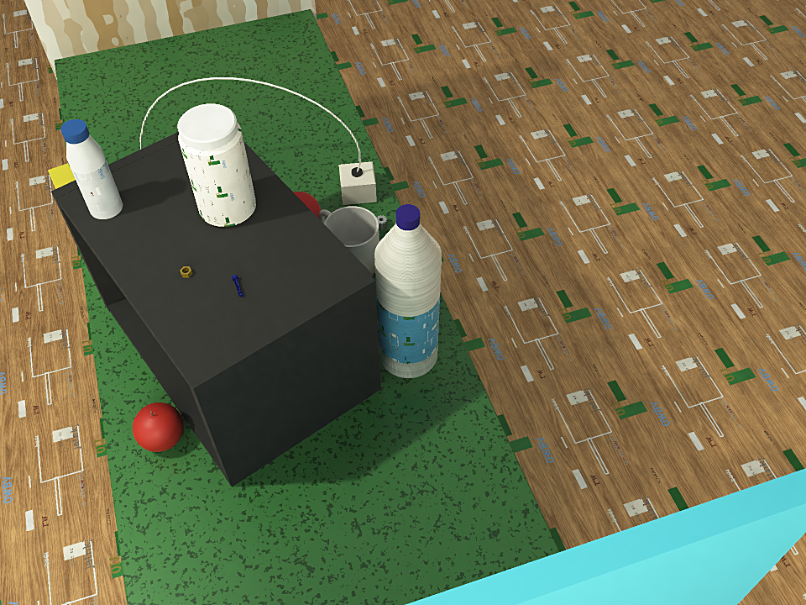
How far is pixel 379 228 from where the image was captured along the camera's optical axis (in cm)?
144.5

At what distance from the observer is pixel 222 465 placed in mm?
1118

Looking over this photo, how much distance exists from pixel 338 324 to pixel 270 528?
0.295 metres

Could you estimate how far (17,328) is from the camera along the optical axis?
2.388m

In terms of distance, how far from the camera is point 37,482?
2.102 meters

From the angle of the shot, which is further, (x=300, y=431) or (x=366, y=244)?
(x=366, y=244)

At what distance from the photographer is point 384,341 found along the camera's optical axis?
1.218 metres

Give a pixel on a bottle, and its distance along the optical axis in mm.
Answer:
(91,170), 1052 mm

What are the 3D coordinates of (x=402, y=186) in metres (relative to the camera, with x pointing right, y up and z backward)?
(-0.001, 0.370, -2.716)

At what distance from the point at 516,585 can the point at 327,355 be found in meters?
0.638

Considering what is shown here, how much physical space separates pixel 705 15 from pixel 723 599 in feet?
10.057

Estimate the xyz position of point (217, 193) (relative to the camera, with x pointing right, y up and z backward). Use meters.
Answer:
(-0.231, 0.135, -1.053)

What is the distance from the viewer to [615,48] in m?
3.144

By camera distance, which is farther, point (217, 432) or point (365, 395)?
point (365, 395)

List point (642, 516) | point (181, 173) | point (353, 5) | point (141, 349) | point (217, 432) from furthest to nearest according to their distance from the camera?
point (353, 5)
point (642, 516)
point (141, 349)
point (181, 173)
point (217, 432)

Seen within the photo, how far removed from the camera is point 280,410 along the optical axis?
3.648ft

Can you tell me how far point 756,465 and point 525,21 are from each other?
191.1 centimetres

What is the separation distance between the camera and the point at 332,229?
54.41 inches
